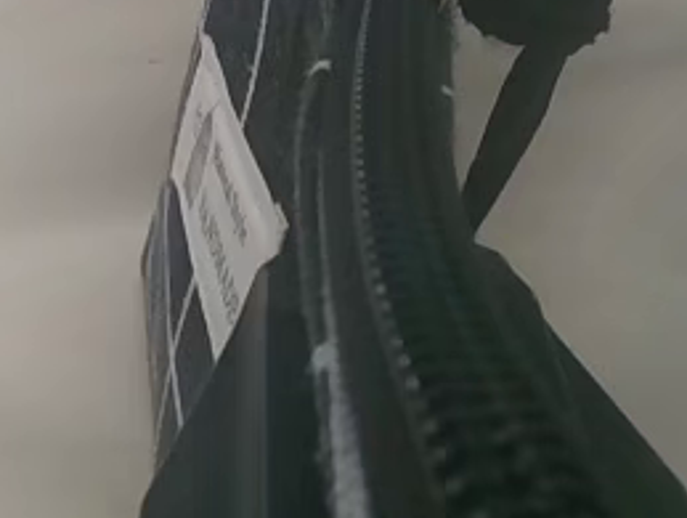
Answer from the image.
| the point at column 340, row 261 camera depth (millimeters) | 75 |
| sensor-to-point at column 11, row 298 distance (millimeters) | 293 |
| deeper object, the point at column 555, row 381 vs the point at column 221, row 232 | point at column 221, row 232 |
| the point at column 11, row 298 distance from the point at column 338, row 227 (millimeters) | 236 |
